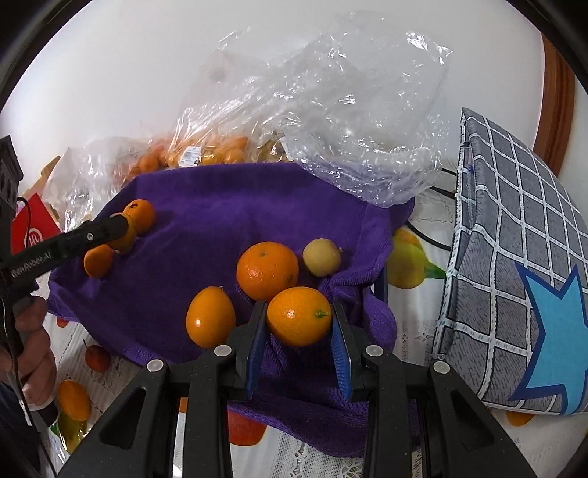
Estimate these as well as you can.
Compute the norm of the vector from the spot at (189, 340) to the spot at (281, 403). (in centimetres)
8.6 cm.

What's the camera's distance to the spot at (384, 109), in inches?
6.8 in.

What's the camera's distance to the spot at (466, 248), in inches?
5.4 in.

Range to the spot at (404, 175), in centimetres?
16.7 cm.

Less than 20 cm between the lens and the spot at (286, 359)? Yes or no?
Yes.

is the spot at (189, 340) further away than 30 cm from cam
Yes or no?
No.

